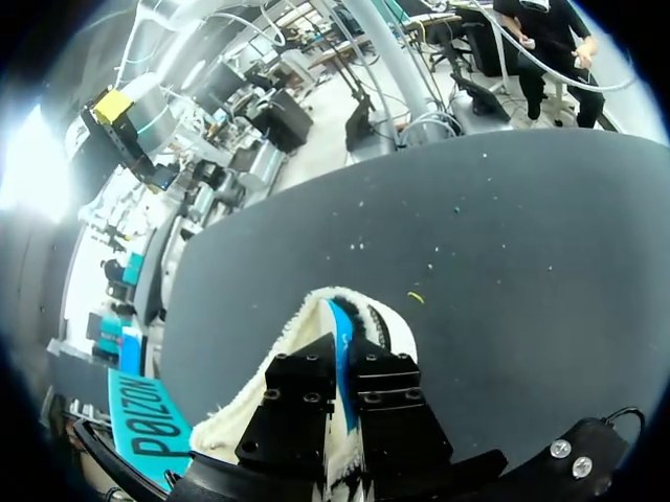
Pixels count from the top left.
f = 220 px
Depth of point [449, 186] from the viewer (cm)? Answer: 16.1 centimetres, roughly.
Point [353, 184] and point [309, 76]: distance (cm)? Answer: About 406.3 centimetres, straight-line.
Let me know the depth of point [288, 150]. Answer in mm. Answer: I'd say 1993 millimetres.
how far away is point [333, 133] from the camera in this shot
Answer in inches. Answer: Depth: 68.7 inches.
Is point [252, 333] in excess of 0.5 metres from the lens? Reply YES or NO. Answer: NO
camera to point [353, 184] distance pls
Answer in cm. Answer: Depth: 22.3 centimetres.
